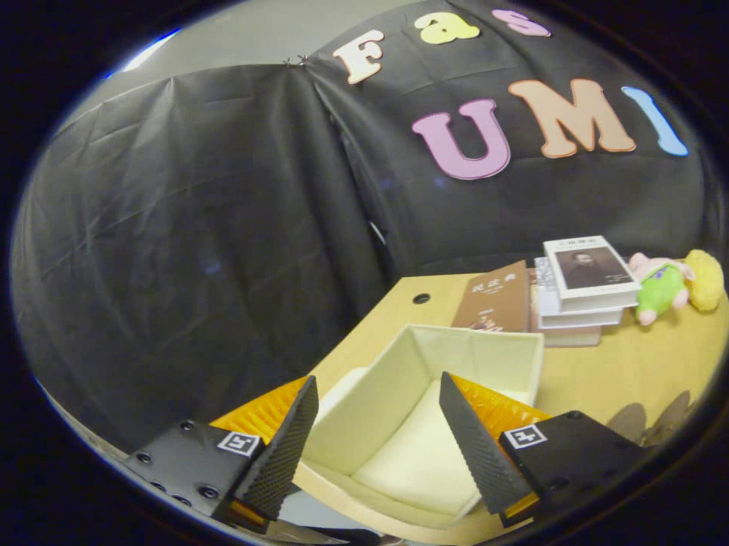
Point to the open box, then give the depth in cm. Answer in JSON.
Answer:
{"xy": [420, 409], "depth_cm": 32.4}

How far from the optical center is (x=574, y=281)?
0.330 m

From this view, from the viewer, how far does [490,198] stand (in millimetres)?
723

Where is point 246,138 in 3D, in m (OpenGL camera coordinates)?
(-0.416, 0.537, -0.673)

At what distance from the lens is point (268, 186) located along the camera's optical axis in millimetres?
735

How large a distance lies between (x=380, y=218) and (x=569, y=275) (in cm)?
78.5

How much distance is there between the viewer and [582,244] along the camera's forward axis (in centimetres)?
42.6

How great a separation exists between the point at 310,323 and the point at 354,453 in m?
0.571

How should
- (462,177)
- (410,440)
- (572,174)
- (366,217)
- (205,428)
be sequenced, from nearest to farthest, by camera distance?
(205,428), (410,440), (572,174), (462,177), (366,217)

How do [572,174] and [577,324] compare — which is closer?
[577,324]

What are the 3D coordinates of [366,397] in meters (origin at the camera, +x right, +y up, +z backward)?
(0.000, -0.173, -0.267)

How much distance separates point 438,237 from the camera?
0.914m

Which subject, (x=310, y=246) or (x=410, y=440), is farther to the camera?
(x=310, y=246)

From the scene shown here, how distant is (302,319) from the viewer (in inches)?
30.44

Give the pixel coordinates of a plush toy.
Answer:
[670,287]

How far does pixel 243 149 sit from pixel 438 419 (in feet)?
3.164

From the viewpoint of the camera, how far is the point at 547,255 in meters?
0.460

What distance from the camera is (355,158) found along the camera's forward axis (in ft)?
3.131

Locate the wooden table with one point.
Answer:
(617, 363)

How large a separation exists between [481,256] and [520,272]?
0.351 m
